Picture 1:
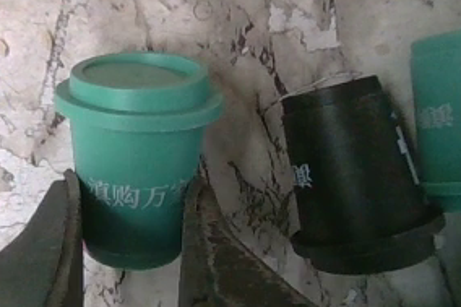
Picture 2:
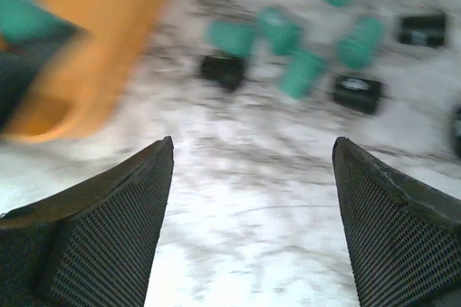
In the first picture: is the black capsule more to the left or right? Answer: right
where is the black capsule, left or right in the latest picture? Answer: right
